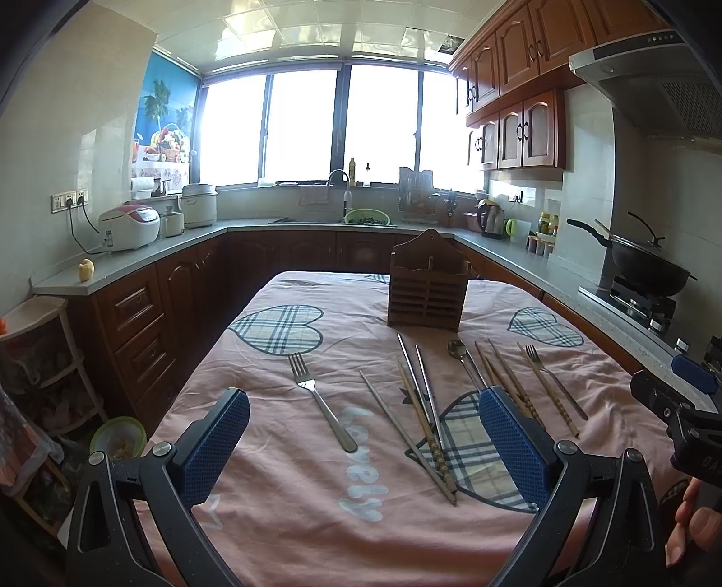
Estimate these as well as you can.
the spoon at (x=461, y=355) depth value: 45.1 centimeters
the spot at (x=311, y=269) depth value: 168.9 centimeters
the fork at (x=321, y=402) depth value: 33.7 centimeters
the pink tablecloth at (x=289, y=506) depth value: 20.0 centimeters
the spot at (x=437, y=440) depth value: 28.7 centimeters
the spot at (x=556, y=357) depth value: 43.8 centimeters
